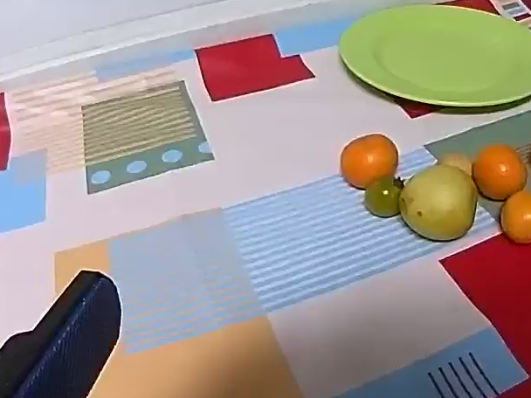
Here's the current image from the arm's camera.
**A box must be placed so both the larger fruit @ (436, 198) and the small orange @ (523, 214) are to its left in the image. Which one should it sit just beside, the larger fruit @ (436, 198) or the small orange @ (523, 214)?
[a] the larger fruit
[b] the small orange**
b

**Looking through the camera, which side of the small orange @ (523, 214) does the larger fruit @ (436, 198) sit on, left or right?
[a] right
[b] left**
b

